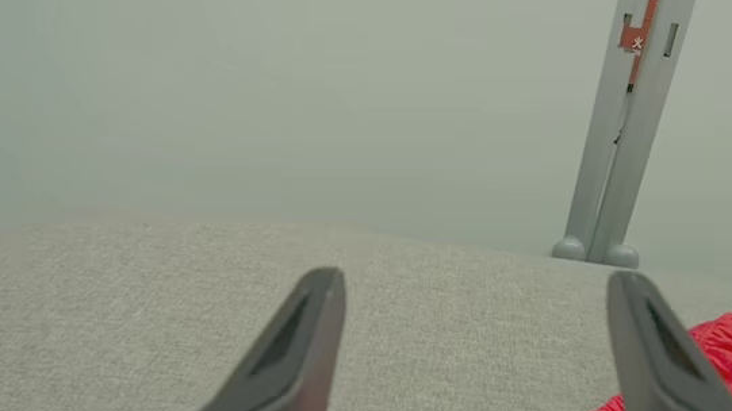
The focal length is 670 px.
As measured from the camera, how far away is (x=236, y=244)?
43.7 centimetres

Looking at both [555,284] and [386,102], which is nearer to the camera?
[555,284]

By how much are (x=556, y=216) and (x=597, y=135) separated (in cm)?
10.7

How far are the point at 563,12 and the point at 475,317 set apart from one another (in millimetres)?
436

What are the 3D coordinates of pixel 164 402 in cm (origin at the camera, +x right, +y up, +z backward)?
(-8.6, -8.5, -29.3)

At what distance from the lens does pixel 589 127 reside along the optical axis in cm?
72.2

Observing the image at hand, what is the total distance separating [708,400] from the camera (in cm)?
7.2

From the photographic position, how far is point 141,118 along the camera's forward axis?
0.793 meters

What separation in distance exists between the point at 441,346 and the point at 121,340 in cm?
15.7

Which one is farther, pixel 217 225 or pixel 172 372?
pixel 217 225

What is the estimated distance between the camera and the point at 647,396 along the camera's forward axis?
78 millimetres

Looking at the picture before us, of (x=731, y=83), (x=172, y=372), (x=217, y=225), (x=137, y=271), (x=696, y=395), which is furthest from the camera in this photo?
(x=731, y=83)

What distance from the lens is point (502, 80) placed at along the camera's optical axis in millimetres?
717

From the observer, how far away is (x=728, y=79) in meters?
0.678

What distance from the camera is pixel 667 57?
0.680m

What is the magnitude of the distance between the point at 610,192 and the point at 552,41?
7.44 inches

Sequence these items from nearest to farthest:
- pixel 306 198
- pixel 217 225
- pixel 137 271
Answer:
1. pixel 137 271
2. pixel 217 225
3. pixel 306 198

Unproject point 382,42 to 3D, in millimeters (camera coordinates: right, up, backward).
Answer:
(20, 172, -720)

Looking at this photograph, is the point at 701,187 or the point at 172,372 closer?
the point at 172,372

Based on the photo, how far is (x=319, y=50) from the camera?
0.734 metres

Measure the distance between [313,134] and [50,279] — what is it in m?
0.416

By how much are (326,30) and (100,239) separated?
37.4 cm

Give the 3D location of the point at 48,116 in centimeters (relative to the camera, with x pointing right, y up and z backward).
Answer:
(-35.6, 9.9, -80.7)
